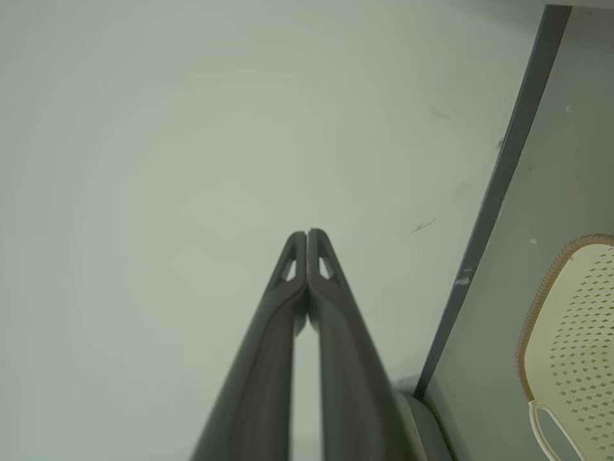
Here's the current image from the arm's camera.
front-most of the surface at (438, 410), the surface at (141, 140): The surface at (141, 140)
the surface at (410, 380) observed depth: 118.1cm
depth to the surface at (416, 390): 121.0cm
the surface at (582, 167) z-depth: 48.7cm
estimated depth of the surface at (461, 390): 90.8cm
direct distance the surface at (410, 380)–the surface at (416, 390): 6.8cm
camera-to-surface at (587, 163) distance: 48.0cm
